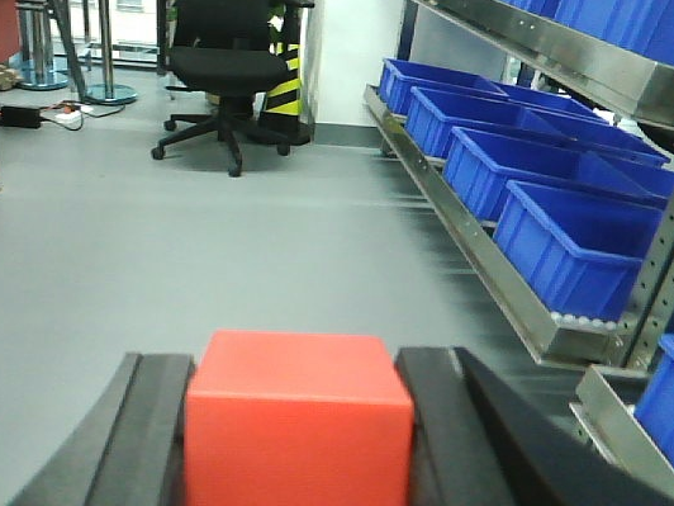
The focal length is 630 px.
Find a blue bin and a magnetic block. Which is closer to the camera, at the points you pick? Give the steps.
Blue bin: at (573, 249), depth ≈ 129.4 cm
Magnetic block: at (297, 448), depth ≈ 9.1 cm
Depths: 9.1 < 129.4
Answer: magnetic block
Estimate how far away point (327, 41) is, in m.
2.960
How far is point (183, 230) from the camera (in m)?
2.246
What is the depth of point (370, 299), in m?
1.960
